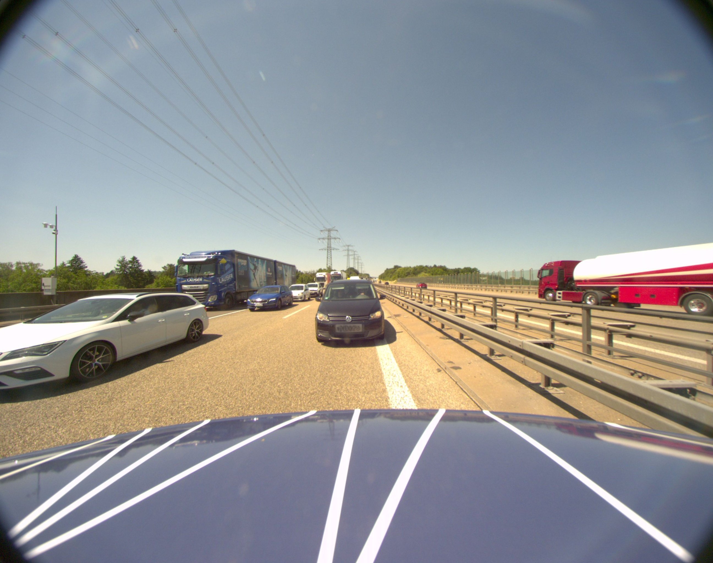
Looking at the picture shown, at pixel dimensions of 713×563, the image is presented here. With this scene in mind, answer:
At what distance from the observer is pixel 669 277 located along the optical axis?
1233 cm

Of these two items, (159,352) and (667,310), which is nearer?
(159,352)

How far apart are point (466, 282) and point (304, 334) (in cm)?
5558

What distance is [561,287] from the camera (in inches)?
750

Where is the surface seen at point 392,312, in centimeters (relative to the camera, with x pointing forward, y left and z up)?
(1247, -172, -139)

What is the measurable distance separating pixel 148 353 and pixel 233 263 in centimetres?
1269

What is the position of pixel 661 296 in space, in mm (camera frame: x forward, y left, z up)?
(12504, -15182, -625)

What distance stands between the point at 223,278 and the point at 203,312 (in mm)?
9259

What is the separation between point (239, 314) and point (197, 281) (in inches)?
131

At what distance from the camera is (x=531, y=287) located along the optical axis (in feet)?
114

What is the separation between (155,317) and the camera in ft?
18.6

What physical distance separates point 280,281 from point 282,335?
1935cm

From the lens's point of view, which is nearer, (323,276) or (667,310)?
(667,310)

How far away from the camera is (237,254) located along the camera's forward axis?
17.4 metres

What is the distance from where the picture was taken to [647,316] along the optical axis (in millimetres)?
12901

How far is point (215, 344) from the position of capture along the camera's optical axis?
7.20 metres

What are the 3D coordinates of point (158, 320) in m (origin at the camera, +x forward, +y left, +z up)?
(5.68, 4.52, -0.83)

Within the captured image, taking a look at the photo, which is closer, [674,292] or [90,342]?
[90,342]

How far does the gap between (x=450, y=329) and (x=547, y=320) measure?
2.95 meters

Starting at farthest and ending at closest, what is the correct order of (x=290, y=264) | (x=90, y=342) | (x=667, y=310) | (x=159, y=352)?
(x=290, y=264) → (x=667, y=310) → (x=159, y=352) → (x=90, y=342)

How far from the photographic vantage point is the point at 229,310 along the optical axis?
1606 cm

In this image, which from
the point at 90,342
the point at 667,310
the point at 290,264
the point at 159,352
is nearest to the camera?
the point at 90,342

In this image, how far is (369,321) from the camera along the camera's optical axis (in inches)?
235
